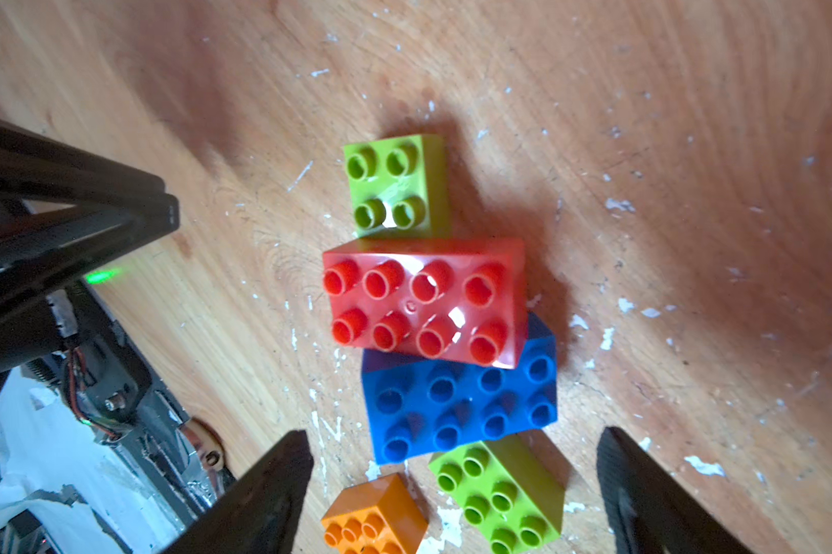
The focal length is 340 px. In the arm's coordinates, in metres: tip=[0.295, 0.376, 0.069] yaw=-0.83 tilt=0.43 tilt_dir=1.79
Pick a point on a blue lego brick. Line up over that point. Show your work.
Blue lego brick: at (440, 406)
Going straight down, the gripper lands at: (478, 406)
Offset right in the picture: about -0.011 m
Offset up in the picture: about 0.001 m
Picture right, in the arm's axes = (cos(yaw), sin(yaw)) = (cos(-0.83), sin(-0.83)) = (0.675, -0.738)
Picture up, in the arm's axes = (-sin(yaw), cos(yaw)) = (0.738, 0.675)
Move = offset right * picture right + offset up * picture up = -0.011 * (0.675, -0.738) + 0.001 * (0.738, 0.675) = (-0.007, 0.009) m
Target = tip + move = (0.295, 0.376) + (-0.007, 0.009) = (0.288, 0.385) m
Distance to move = sqrt((-0.007)^2 + 0.009^2) = 0.011 m
Lined up before moving (within 0.02 m)? 0.011 < 0.02, so yes
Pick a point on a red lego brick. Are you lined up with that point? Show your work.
Red lego brick: at (422, 297)
Going straight down, the gripper lands at: (478, 406)
Offset right in the picture: about -0.014 m
Offset up in the picture: about 0.037 m
Picture right, in the arm's axes = (cos(yaw), sin(yaw)) = (cos(-0.83), sin(-0.83)) = (0.675, -0.738)
Picture up, in the arm's axes = (-sin(yaw), cos(yaw)) = (0.738, 0.675)
Move = offset right * picture right + offset up * picture up = -0.014 * (0.675, -0.738) + 0.037 * (0.738, 0.675) = (0.018, 0.035) m
Target = tip + move = (0.295, 0.376) + (0.018, 0.035) = (0.313, 0.411) m
Distance to move = sqrt(0.018^2 + 0.035^2) = 0.039 m
Lined up (within 0.02 m)? 0.039 >= 0.02, so no
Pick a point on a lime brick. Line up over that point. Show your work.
Lime brick: at (395, 169)
Going straight down, the gripper lands at: (478, 406)
Offset right in the picture: about -0.034 m
Offset up in the picture: about 0.069 m
Picture right, in the arm's axes = (cos(yaw), sin(yaw)) = (cos(-0.83), sin(-0.83)) = (0.675, -0.738)
Picture up, in the arm's axes = (-sin(yaw), cos(yaw)) = (0.738, 0.675)
Move = offset right * picture right + offset up * picture up = -0.034 * (0.675, -0.738) + 0.069 * (0.738, 0.675) = (0.028, 0.072) m
Target = tip + move = (0.295, 0.376) + (0.028, 0.072) = (0.323, 0.448) m
Distance to move = sqrt(0.028^2 + 0.072^2) = 0.077 m
Lined up before moving (within 0.02 m)? 0.077 >= 0.02, so no
